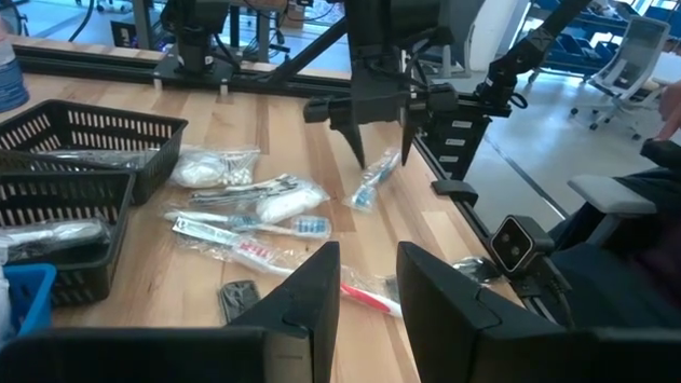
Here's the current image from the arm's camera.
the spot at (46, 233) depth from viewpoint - 0.275 m.
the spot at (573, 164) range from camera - 2.717 m.
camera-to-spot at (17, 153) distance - 0.309 m.
